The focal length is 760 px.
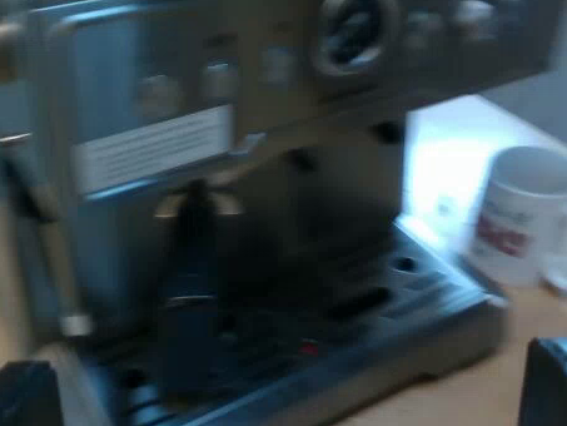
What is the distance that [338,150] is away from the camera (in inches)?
21.87

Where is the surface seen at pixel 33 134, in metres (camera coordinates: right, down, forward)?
(-0.107, -0.033, 0.324)

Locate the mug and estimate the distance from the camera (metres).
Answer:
(526, 217), 0.603 metres

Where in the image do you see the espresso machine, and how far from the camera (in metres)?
(270, 104), 0.362 metres

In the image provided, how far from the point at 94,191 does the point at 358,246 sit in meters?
0.303

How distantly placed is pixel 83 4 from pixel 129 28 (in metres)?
0.021

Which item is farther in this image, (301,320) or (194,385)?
(301,320)

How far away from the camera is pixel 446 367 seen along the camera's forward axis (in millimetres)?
549

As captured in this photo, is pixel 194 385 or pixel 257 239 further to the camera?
pixel 257 239

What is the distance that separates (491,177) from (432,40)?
243 mm

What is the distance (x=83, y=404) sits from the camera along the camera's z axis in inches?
18.17

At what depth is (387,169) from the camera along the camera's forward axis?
1.958ft

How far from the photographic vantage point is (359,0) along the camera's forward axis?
1.180ft

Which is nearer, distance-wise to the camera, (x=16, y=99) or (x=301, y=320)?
(x=16, y=99)

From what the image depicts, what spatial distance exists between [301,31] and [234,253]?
0.234m

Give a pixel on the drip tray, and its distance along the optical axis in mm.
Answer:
[358, 330], 519 mm

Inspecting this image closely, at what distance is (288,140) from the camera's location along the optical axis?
379 mm

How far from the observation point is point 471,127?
0.881 metres

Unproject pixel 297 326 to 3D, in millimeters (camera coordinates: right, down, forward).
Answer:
(10, 78, 521)

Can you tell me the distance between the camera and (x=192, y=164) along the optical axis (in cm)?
35.3

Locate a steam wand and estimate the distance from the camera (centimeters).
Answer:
(39,229), 44.4 centimeters
